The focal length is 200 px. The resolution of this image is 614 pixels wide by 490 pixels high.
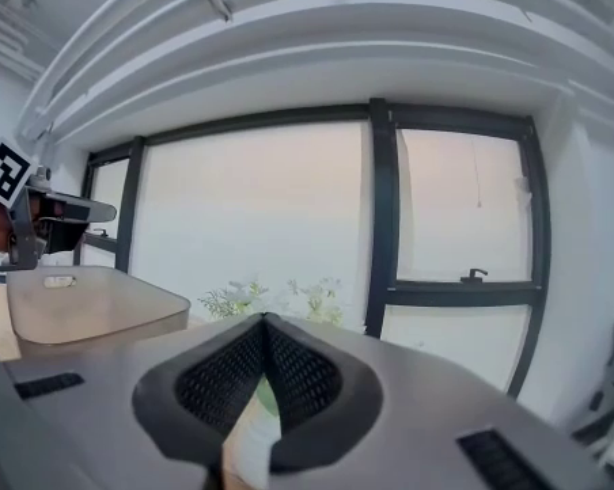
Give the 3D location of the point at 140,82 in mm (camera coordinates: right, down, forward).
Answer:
(-992, -988, 752)

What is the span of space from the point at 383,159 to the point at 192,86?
98.3cm

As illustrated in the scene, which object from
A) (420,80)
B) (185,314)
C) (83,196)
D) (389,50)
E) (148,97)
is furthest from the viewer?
(83,196)

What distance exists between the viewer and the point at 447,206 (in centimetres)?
85.0

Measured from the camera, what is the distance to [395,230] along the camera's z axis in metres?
0.84

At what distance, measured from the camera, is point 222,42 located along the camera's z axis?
627mm

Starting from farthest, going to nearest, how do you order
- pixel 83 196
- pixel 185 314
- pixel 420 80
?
pixel 83 196
pixel 420 80
pixel 185 314

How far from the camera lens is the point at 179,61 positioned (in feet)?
2.25

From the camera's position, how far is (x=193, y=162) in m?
1.06

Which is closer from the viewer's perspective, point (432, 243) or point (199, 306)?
point (432, 243)

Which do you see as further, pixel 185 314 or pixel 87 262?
pixel 87 262

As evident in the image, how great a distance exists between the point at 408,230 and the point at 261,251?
68.5 cm

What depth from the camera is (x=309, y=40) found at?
639 millimetres

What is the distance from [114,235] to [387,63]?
205.9 centimetres

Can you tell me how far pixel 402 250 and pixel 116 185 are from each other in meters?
2.04

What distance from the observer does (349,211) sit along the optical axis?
0.94 m

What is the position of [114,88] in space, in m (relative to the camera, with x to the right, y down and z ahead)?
(-1.232, -1.005, 0.734)

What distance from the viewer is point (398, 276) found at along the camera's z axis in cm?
89.9

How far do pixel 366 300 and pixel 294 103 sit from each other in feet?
3.24

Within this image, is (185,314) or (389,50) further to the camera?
(389,50)

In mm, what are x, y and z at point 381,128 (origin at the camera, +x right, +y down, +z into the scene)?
(352, -510, 831)

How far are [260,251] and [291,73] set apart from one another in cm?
82.9

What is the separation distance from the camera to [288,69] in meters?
0.64
